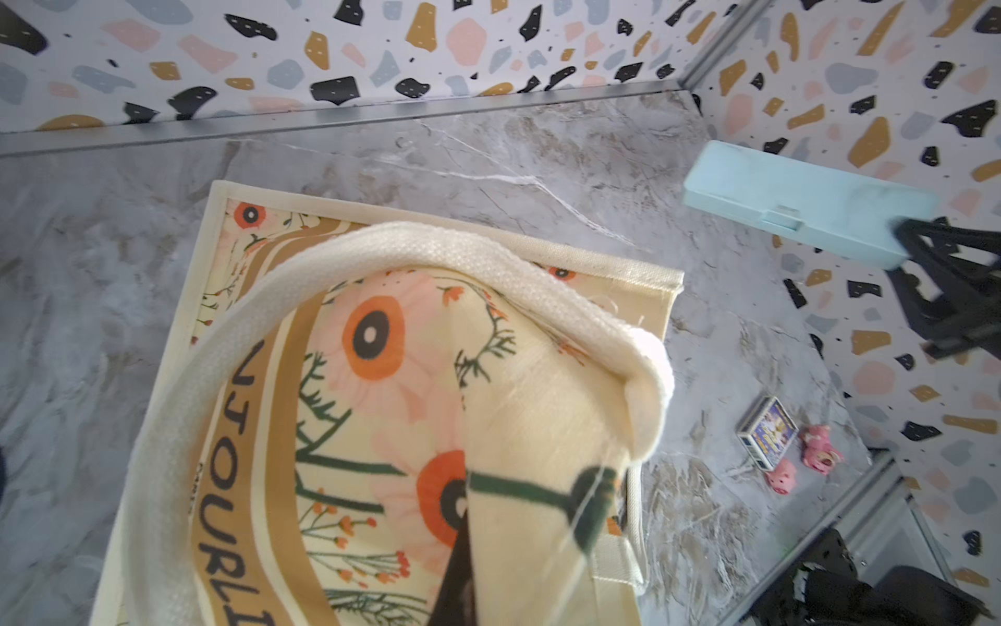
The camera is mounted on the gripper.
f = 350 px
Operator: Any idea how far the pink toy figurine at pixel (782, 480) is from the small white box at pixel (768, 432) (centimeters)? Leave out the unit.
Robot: 6.3
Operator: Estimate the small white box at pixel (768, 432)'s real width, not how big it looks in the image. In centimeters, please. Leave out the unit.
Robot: 7.6
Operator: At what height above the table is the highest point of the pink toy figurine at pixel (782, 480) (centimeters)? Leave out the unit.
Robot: 1.5
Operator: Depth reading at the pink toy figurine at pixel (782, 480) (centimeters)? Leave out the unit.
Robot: 50.2
